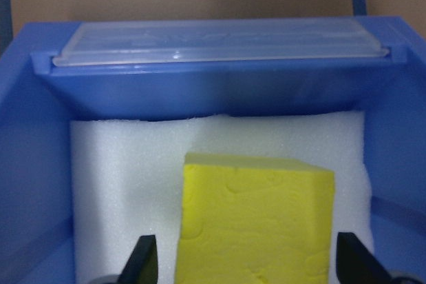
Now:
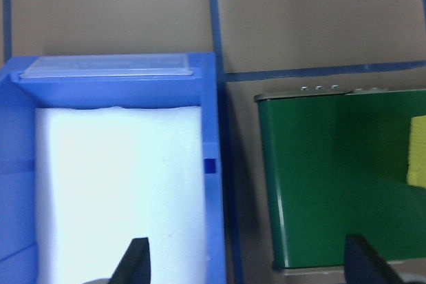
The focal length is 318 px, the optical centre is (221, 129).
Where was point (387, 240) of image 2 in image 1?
out of view
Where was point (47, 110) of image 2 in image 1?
[93, 124]
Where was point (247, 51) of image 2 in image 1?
[404, 18]
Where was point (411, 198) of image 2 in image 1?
out of view
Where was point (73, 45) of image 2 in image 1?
[120, 5]
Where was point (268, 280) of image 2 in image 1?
out of view
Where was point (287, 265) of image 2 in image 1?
out of view
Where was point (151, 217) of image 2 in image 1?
out of view
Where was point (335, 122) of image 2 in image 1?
out of view
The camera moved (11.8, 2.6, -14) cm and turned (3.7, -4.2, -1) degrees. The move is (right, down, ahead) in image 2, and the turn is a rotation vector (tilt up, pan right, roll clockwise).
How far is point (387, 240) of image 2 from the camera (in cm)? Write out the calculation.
Match in image 1: out of view, so can't triangulate
Depth by eye: about 27.5 cm
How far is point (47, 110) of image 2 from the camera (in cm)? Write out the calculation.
Match in image 1: (93, 124)
Lens distortion: small
Without the rotation = (93, 124) rotated by (-3.7, 4.2, 1) degrees = (119, 142)
Disparity in x = 119 - 47 = 72 px
Pixels from centre = 119 - 221 = -102 px
Depth = (focal length * move right - pixels from centre * move ahead) / disparity = (318 * 11.8 - (-102) * (-14)) / 72 = (3752.4 - 1428) / 72 = 2324.4 / 72 = 32.3 cm
